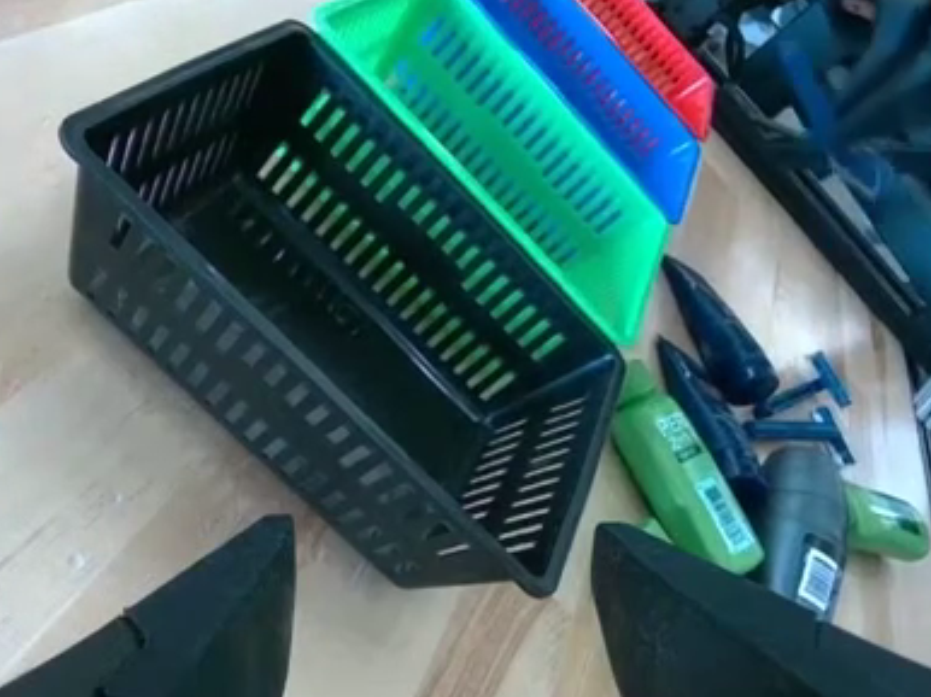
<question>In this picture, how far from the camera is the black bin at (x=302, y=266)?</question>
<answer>~0.280 metres</answer>
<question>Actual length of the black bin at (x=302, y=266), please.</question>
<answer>~0.161 metres</answer>
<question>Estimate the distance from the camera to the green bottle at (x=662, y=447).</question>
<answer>~0.316 metres</answer>
